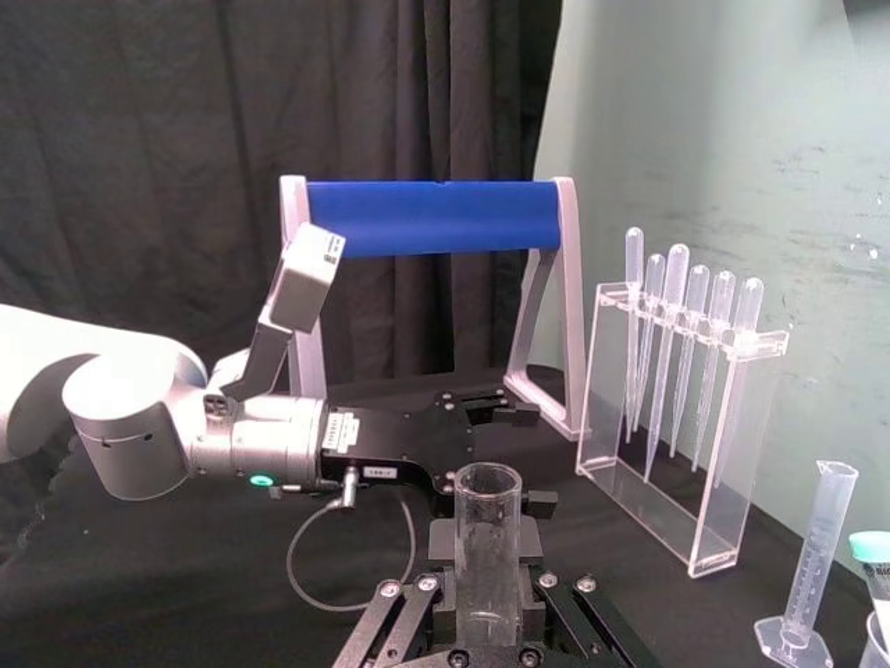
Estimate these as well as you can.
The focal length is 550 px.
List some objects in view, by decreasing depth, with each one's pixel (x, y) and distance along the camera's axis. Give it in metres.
white frame with blue bar: [305, 352], 0.496 m
clear plastic pipette: [634, 237], 0.458 m
clear plastic pipette: [655, 265], 0.449 m
clear plastic pipette: [679, 255], 0.422 m
clear plastic pipette: [698, 281], 0.408 m
clear acrylic pipette rack: [700, 518], 0.401 m
clear plastic pipette: [751, 292], 0.365 m
clear plastic pipette: [790, 639], 0.351 m

